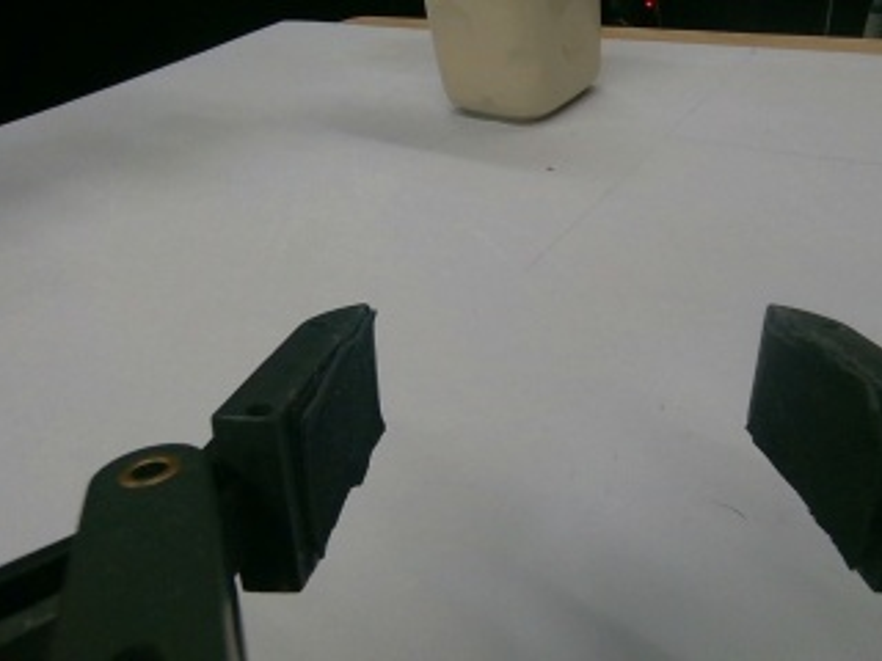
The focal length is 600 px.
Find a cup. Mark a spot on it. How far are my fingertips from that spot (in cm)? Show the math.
Where the fingertips would meet: at (564, 365), depth ≈ 11.2 cm
Cup: at (514, 53), depth ≈ 31.8 cm
Forward = object depth - fingertip depth = 31.8 - 11.2 = 20.6 cm
Right of the fingertips ≈ -1.1 cm
Down from the fingertips ≈ -15.4 cm
Distance = √(forward² + right² + down²) = √(20.6² + (-1.1)² + (-15.4)²) = 25.7 cm
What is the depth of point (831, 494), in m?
0.081
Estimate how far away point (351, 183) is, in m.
0.318
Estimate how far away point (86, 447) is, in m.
0.193
